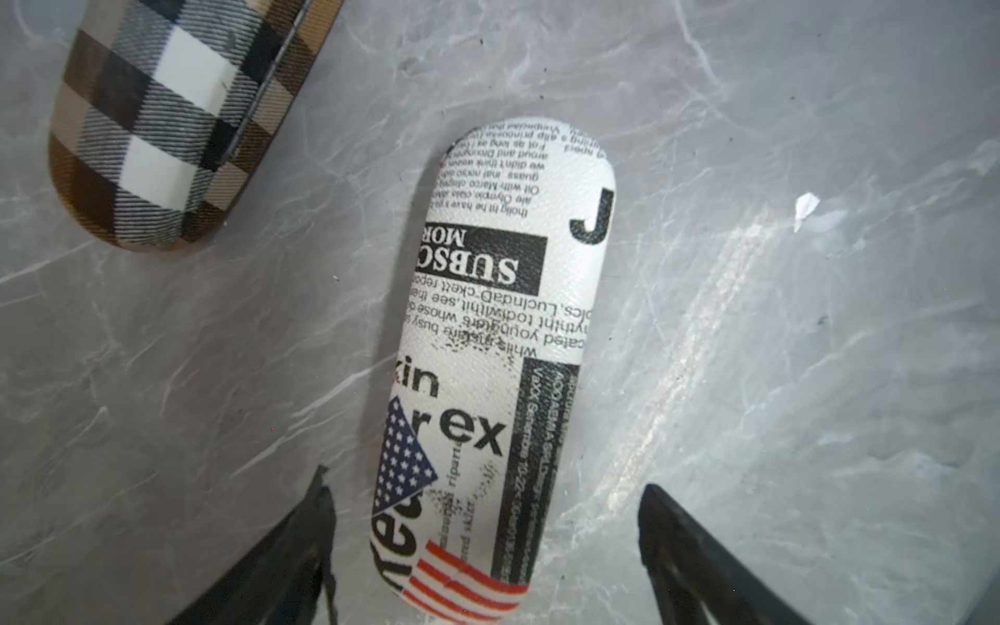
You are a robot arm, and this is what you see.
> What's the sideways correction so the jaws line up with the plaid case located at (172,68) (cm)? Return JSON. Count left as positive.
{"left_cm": 9.6}
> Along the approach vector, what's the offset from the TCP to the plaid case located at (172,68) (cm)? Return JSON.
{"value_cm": 6.2}
